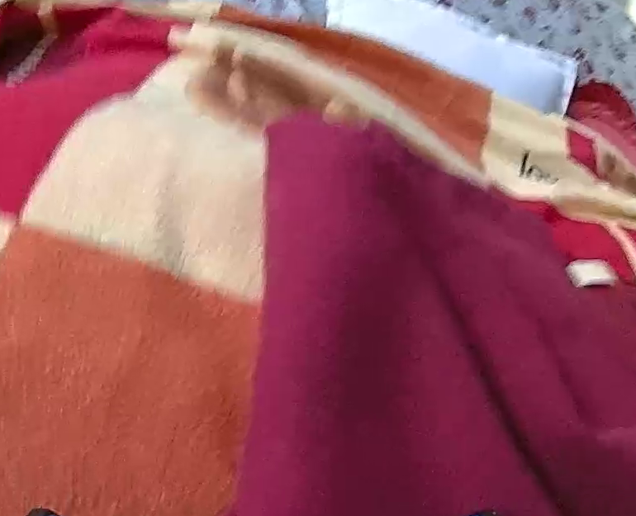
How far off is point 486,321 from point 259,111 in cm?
17.5

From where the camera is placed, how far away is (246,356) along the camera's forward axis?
0.153m

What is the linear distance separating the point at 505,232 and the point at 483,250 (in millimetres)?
37

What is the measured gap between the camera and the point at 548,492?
118 millimetres

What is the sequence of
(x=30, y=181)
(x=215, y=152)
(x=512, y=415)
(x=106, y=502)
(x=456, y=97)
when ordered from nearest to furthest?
(x=106, y=502) < (x=512, y=415) < (x=30, y=181) < (x=215, y=152) < (x=456, y=97)

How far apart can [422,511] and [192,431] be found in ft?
0.217

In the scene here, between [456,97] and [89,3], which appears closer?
[89,3]

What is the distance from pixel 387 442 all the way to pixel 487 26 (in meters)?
0.824

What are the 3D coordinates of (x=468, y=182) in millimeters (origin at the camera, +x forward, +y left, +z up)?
(222, -68, 36)

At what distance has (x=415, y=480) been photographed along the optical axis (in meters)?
0.113

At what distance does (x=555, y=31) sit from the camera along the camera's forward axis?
0.765 meters

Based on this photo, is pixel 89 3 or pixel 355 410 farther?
pixel 89 3

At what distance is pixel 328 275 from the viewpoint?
13.4 centimetres

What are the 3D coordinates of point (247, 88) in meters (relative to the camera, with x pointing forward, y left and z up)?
(0.279, 0.038, 0.098)

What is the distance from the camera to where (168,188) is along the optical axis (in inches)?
7.04

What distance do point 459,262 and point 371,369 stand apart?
0.196 ft

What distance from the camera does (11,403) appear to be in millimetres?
116

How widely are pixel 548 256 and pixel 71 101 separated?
229mm

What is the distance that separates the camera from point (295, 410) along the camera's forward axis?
113 millimetres

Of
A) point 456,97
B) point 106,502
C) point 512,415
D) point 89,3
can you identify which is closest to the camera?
point 106,502

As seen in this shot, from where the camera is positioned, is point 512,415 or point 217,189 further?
point 217,189

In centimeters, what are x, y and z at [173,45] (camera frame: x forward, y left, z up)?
(29.3, 8.5, 13.8)

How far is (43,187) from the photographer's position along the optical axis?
0.553ft
